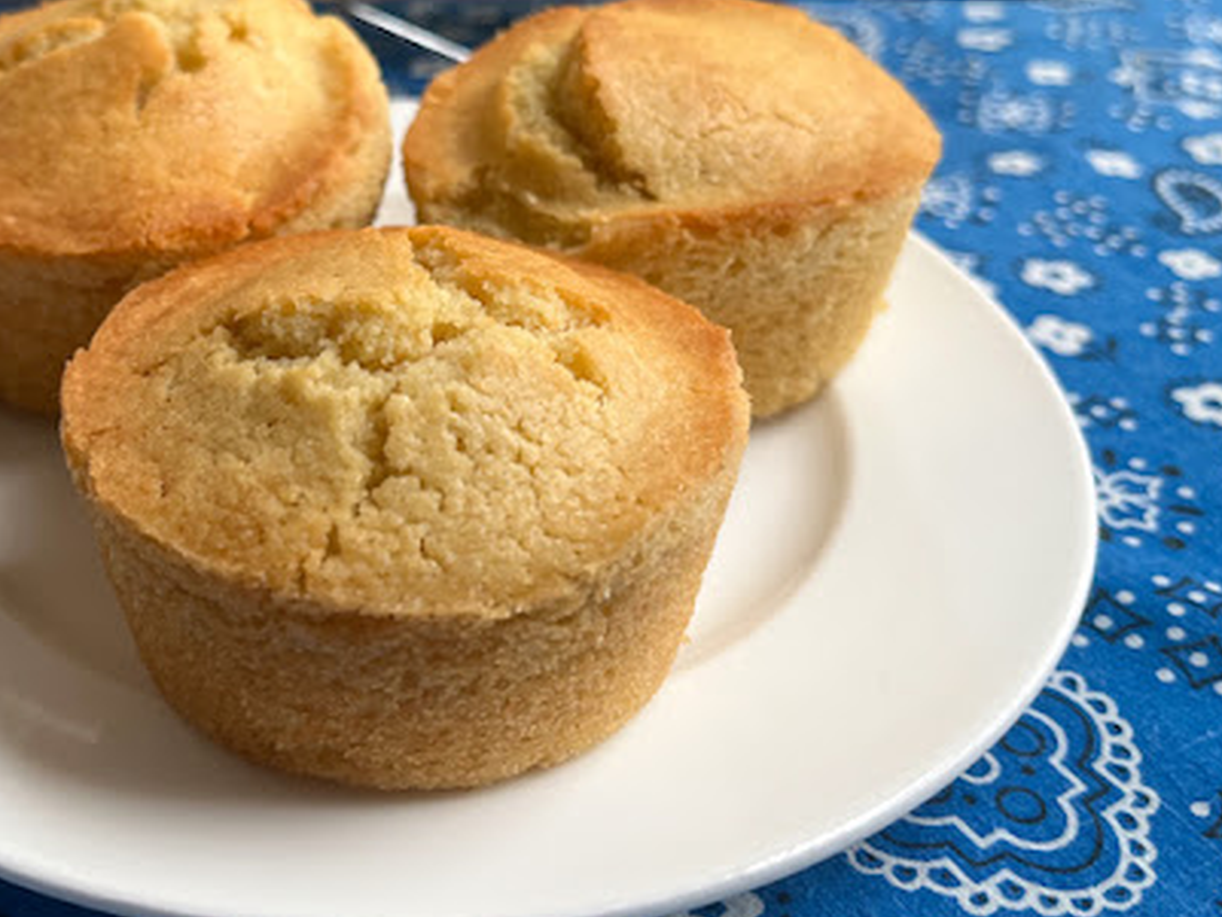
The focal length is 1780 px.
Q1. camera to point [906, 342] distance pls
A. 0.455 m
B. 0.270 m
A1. B. 0.270 m

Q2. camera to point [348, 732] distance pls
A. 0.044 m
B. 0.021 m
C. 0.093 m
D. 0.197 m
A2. D. 0.197 m

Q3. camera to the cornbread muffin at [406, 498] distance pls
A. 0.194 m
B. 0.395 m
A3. A. 0.194 m

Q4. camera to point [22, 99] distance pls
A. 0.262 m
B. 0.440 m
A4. A. 0.262 m

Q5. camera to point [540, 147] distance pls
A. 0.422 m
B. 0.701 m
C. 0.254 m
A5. C. 0.254 m

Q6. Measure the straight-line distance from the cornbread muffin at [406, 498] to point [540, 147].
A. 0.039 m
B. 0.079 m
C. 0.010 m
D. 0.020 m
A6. B. 0.079 m

